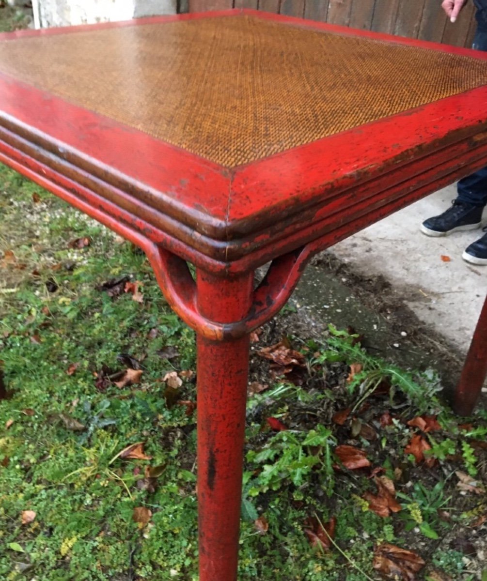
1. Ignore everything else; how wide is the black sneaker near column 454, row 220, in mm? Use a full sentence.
The width across the black sneaker near column 454, row 220 works out to 112 mm.
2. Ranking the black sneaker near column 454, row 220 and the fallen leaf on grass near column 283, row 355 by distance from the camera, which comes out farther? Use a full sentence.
Of the black sneaker near column 454, row 220 and the fallen leaf on grass near column 283, row 355, the more distant from the viewpoint is the black sneaker.
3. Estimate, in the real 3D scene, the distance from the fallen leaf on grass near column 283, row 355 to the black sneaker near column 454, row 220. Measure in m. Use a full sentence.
Going straight from the fallen leaf on grass near column 283, row 355 to the black sneaker near column 454, row 220 covers 0.949 m.
